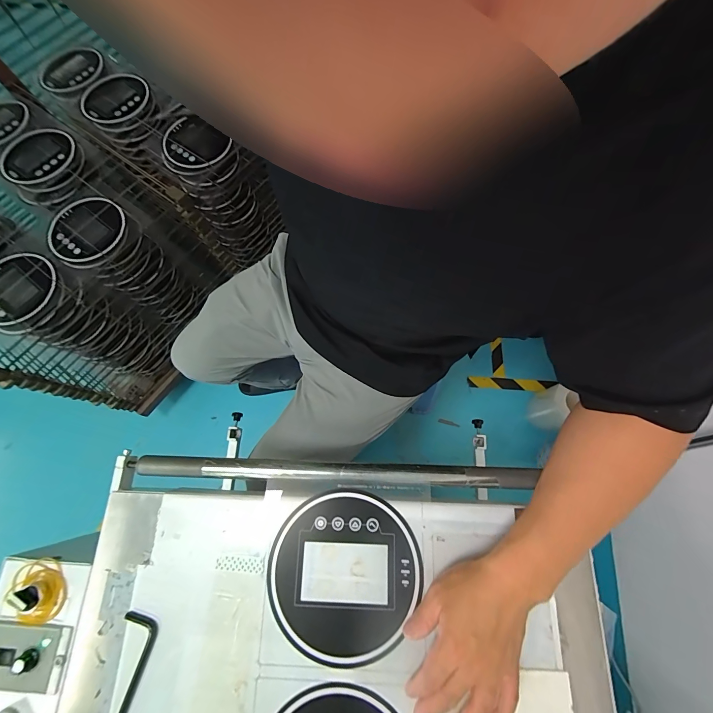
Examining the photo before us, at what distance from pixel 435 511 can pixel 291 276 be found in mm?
387

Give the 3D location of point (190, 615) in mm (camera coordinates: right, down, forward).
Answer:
(-181, 282, 359)

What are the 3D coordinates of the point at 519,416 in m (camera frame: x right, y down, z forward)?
(0.540, 0.200, 1.093)

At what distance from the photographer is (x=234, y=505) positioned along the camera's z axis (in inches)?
15.27

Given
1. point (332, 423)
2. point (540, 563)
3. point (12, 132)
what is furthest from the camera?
point (12, 132)

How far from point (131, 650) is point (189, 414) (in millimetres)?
838

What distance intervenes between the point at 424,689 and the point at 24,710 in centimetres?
41.2

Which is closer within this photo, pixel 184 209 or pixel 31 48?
pixel 184 209

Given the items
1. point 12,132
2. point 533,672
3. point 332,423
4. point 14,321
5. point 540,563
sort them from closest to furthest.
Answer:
point 540,563, point 533,672, point 332,423, point 14,321, point 12,132

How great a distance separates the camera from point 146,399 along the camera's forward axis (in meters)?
0.999

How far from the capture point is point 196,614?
0.359m

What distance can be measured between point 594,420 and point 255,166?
91.4 centimetres

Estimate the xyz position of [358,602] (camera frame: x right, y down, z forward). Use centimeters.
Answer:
(0.2, 26.8, 35.9)

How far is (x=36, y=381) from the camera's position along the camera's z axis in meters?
0.688

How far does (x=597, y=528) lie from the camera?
28.9 centimetres

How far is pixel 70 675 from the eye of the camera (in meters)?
0.342

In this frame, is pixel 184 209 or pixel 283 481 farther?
pixel 184 209

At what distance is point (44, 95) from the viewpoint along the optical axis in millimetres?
885

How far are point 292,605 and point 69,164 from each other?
3.294 ft

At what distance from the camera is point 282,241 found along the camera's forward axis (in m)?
0.574

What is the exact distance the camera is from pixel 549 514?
0.976 feet

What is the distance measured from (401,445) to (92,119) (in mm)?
1182

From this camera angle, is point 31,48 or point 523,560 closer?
point 523,560
